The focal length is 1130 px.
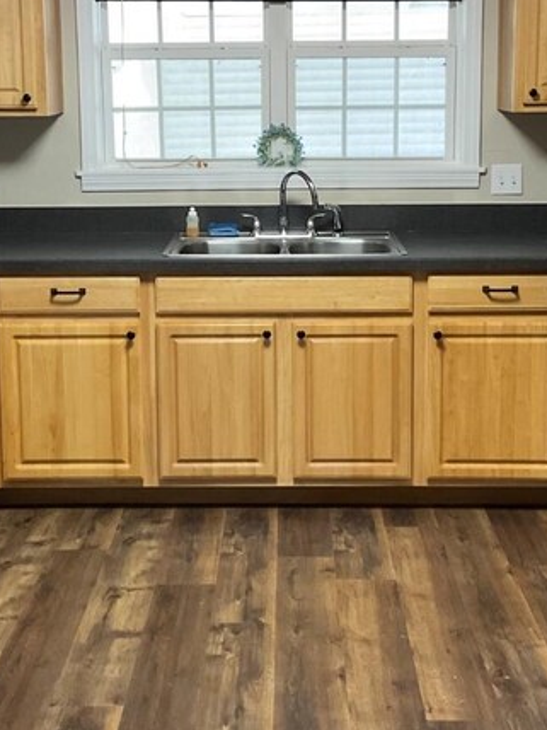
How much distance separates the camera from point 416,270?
371cm

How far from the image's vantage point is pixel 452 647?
304 centimetres

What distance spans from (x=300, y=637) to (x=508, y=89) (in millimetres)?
2010

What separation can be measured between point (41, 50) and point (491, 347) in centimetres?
183

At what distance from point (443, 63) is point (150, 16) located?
1.11m

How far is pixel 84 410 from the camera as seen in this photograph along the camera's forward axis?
12.6 ft

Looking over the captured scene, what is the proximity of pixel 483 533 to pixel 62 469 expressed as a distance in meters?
1.43

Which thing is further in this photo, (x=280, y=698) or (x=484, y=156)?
(x=484, y=156)

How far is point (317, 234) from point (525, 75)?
3.10 feet

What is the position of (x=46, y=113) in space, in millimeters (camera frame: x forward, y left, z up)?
(3834, 787, 872)

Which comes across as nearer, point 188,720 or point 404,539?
point 188,720

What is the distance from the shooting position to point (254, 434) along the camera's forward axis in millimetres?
3869

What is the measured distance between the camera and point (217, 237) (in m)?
4.17

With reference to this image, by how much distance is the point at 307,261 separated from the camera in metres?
3.71

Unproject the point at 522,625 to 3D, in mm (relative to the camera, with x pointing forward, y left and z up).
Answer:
(3155, -677, -702)

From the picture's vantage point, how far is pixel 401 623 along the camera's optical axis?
317cm

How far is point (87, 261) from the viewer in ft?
12.2

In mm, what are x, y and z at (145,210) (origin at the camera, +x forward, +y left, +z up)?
(4216, 484, 584)

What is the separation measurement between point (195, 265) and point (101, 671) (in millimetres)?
1352

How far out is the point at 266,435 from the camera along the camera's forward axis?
12.7 ft
